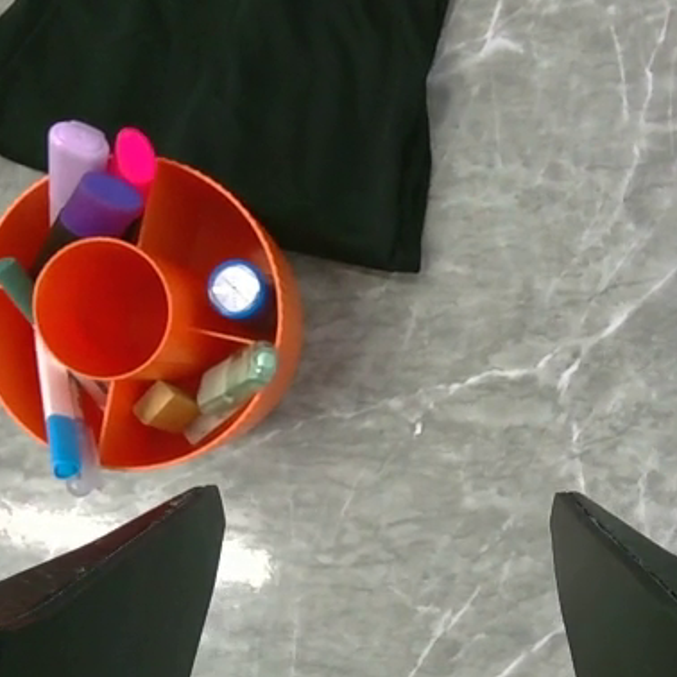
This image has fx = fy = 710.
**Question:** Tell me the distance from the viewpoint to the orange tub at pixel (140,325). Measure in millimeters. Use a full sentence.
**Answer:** From the viewpoint of this photo, the orange tub at pixel (140,325) is 356mm away.

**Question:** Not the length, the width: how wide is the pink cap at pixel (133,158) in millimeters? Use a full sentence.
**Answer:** The pink cap at pixel (133,158) measures 18mm across.

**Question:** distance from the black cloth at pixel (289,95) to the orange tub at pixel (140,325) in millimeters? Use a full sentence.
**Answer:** The actual distance between the black cloth at pixel (289,95) and the orange tub at pixel (140,325) is close to 153mm.

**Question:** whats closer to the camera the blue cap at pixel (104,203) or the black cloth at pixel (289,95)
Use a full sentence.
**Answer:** Looking at the blue cap at pixel (104,203) and the black cloth at pixel (289,95), the camera sits closer to the blue cap.

